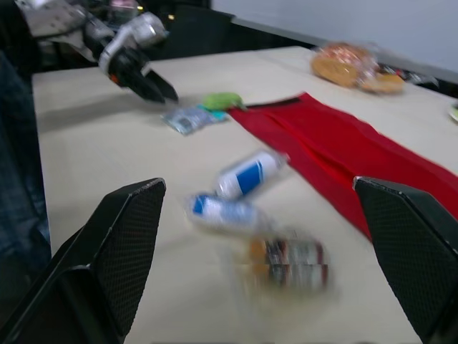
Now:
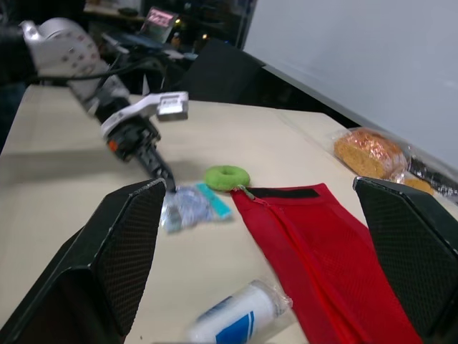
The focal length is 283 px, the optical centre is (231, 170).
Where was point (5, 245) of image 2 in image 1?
[69, 165]
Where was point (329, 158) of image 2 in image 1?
[308, 77]
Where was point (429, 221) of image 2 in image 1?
on the gripper
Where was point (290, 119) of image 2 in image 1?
[268, 55]
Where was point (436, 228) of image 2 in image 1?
on the gripper
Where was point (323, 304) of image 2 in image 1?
[314, 159]
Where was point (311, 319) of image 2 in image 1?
[307, 168]
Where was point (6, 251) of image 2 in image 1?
[71, 168]
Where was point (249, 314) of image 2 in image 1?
[257, 162]
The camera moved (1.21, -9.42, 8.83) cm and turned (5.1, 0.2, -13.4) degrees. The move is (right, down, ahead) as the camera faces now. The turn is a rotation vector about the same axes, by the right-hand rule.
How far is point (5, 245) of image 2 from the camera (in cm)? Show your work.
In image 1: (69, 165)
Lens distortion: too large to triangulate
Depth by eye ≈ 26.2 cm
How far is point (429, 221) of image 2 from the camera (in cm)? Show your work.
In image 1: it moves with the camera, so can't triangulate
Depth by eye ≈ 6.6 cm
